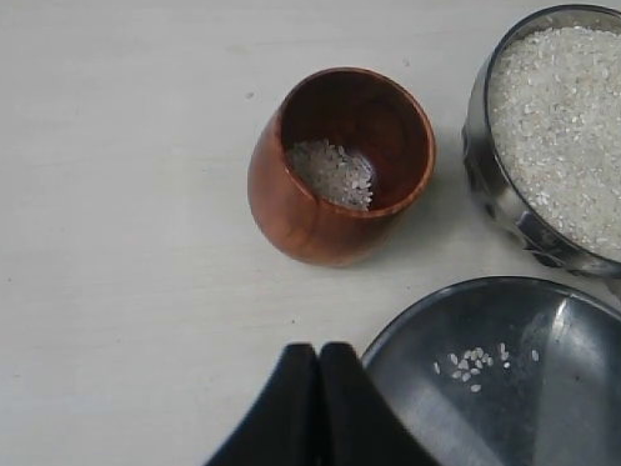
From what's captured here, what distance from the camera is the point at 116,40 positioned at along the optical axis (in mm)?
319

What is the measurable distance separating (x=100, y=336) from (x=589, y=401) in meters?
0.237

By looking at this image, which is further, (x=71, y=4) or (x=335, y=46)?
(x=335, y=46)

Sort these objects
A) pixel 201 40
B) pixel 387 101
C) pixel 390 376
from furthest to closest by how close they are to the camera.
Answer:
1. pixel 201 40
2. pixel 390 376
3. pixel 387 101

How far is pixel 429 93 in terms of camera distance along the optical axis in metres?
0.353

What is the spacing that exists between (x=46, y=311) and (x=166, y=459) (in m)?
0.081

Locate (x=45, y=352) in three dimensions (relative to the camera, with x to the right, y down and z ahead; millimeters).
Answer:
(-112, 51, 262)

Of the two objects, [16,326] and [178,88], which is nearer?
[16,326]

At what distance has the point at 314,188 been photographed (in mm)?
290

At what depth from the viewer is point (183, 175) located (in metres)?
0.302

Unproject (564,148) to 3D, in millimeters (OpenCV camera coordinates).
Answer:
(119, -40, 290)

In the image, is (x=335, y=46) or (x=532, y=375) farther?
(x=335, y=46)

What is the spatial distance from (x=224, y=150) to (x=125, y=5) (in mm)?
96

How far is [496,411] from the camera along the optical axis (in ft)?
0.979

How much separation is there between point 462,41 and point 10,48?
24.9 cm

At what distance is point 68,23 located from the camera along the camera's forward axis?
31.6 cm

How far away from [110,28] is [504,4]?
239 mm

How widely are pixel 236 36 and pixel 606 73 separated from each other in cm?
19.3

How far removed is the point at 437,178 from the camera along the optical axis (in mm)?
335

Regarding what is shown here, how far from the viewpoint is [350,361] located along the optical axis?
106mm

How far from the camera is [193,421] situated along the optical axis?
0.267 m

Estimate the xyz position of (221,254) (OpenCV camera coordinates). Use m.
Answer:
(-0.042, 0.010, 0.294)

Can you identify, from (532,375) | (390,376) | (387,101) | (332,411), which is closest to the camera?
(332,411)
